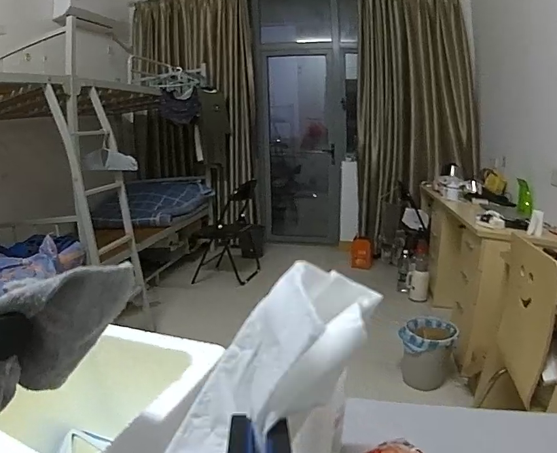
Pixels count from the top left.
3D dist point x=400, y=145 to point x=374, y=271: 3.9 ft
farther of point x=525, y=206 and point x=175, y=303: Point x=175, y=303
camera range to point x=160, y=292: 9.3 ft
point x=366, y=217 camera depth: 12.0 ft
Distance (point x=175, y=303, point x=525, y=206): 7.8 ft
